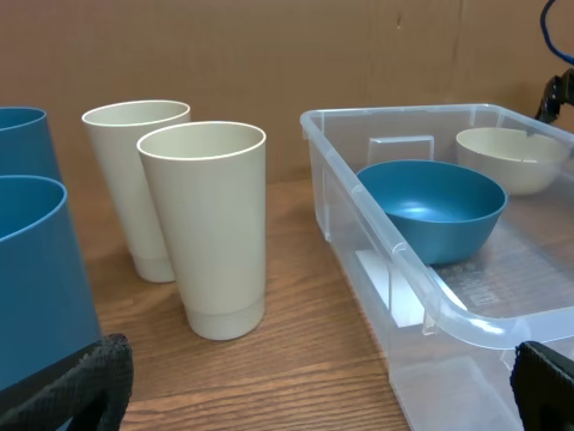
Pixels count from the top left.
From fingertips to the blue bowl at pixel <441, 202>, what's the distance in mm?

Approx. 427mm

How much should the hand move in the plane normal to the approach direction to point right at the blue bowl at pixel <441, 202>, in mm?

147mm to the right and 129mm down

